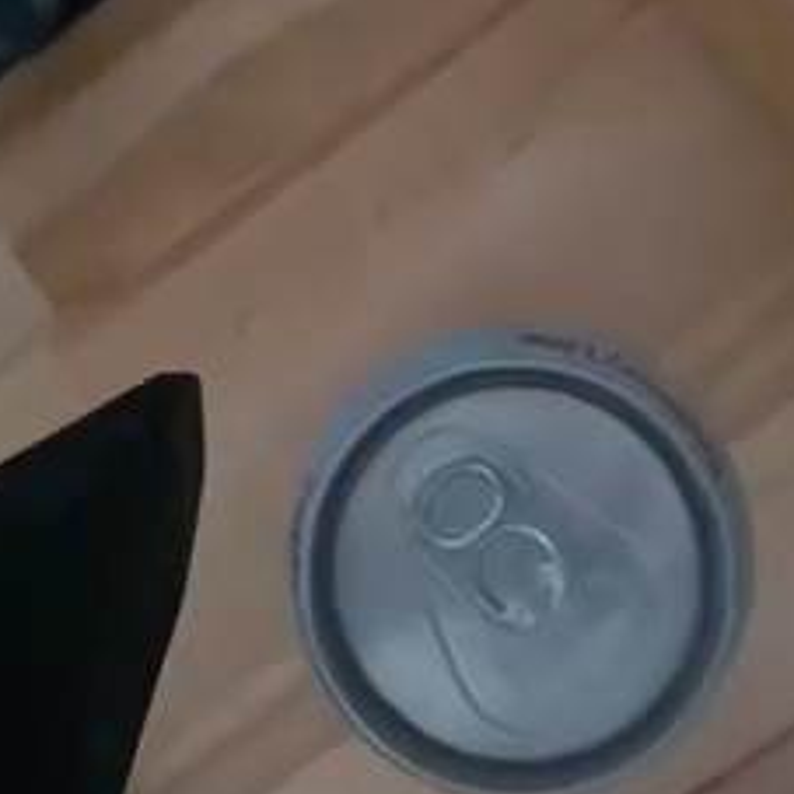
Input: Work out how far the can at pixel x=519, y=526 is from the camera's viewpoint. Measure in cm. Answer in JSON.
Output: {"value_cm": 13.2}
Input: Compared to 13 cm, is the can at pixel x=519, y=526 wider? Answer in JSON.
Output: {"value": false}
